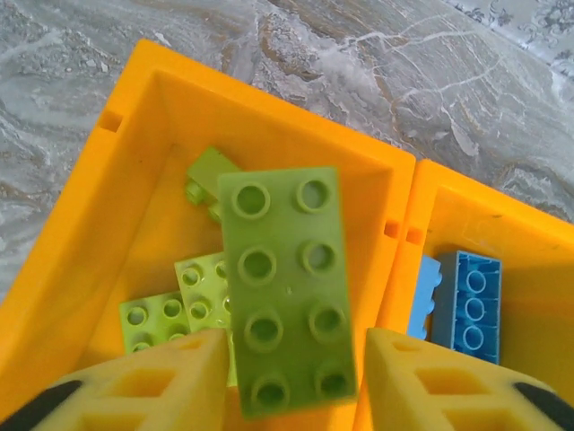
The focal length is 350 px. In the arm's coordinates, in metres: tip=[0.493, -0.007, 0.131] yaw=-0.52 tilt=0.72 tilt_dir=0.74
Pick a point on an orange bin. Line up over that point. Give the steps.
Orange bin: pixel (134, 117)
Spot straight below the gripper: (296, 348)
Gap right in the picture ≈ -0.052 m
Gap up in the picture ≈ 0.077 m
Picture right, in the arm's axes = (cos(yaw), sin(yaw)) = (cos(-0.52), sin(-0.52)) = (0.868, -0.497)
Picture up, in the arm's axes = (-sin(yaw), cos(yaw)) = (0.497, 0.868)
Move = gap right * picture right + gap up * picture up = -0.052 * (0.868, -0.497) + 0.077 * (0.497, 0.868) = (-0.007, 0.093) m
Goal = tip + move = (0.493, -0.007) + (-0.007, 0.093) = (0.486, 0.086) m
Length of the move = sqrt((-0.007)^2 + 0.093^2) = 0.093 m
Lined up already (within 0.02 m)? 0.093 >= 0.02, so no
